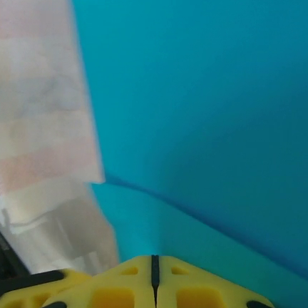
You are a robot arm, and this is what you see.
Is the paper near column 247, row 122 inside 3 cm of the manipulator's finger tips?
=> no
